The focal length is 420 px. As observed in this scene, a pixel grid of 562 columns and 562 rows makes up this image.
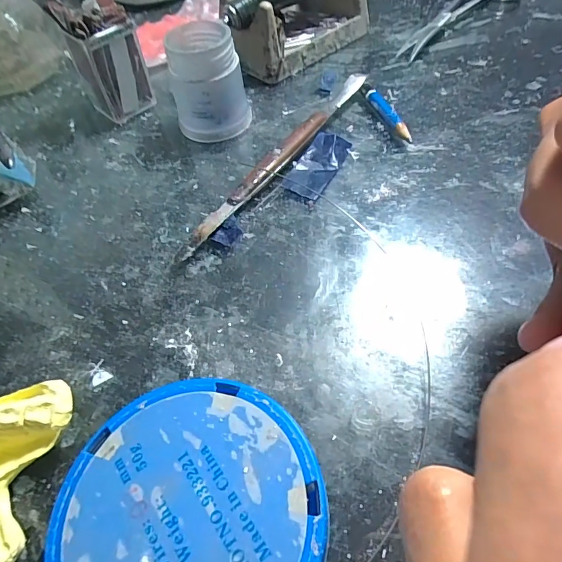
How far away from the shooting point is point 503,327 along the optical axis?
16.6cm

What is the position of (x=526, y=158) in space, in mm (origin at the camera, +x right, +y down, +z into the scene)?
(129, -65, 221)

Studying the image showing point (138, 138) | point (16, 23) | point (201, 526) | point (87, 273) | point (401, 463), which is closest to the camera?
point (201, 526)

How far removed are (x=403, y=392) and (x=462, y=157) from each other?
0.140m

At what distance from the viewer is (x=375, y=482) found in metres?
0.136

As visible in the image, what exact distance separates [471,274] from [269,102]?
169 millimetres

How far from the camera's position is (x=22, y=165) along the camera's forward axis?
0.223m

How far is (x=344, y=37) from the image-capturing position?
30.4 centimetres

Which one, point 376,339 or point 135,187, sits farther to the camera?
point 135,187

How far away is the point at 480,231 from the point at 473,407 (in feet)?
0.286

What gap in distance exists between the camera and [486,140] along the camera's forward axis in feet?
0.766

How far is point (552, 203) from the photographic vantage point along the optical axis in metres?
0.099

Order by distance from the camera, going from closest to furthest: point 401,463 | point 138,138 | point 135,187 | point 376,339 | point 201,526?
point 201,526 < point 401,463 < point 376,339 < point 135,187 < point 138,138

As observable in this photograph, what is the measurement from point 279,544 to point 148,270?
12.8 cm

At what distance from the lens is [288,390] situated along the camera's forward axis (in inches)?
6.14

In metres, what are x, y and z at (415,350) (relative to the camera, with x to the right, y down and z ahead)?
(0.053, 0.027, 0.164)

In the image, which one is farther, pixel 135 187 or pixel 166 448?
pixel 135 187

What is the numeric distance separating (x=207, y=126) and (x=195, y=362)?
14.6 cm

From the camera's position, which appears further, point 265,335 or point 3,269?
point 3,269

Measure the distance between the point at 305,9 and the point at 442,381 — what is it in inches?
11.59

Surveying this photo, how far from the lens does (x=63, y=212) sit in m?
0.224

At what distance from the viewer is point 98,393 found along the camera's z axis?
0.161m

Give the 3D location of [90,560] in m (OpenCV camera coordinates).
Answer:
(-0.053, 0.077, 0.116)
